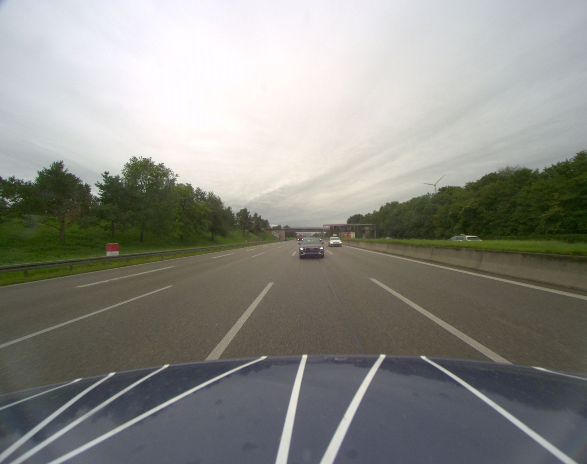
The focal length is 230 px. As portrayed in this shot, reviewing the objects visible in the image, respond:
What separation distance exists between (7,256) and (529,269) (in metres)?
31.2

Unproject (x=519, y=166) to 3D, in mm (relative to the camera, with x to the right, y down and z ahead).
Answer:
(53785, -15560, 52366)

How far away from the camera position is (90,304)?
678cm

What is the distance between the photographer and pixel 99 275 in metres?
12.7

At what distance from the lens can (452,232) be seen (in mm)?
57127

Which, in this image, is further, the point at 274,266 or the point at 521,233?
the point at 521,233

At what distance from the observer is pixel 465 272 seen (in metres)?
9.01

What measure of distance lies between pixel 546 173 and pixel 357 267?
165ft

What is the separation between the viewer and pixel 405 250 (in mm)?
15331

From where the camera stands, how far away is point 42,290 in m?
9.36

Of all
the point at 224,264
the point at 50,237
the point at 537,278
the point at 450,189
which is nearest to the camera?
the point at 537,278

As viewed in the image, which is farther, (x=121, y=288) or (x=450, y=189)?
(x=450, y=189)

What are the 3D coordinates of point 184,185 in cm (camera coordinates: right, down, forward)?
(-2189, -928, 4838)

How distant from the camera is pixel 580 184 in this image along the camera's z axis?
30.3 metres

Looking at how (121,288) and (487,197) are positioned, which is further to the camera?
(487,197)

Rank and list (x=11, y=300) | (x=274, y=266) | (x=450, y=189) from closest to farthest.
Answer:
(x=11, y=300) → (x=274, y=266) → (x=450, y=189)

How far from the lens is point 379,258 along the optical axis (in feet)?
50.8

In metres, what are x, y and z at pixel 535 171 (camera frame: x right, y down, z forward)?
(46.82, -11.63, 42.47)

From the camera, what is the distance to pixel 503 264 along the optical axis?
7471 millimetres

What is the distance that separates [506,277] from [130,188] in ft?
131

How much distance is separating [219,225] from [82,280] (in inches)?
1912

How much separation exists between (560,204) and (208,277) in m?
48.6

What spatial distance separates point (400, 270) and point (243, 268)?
813cm
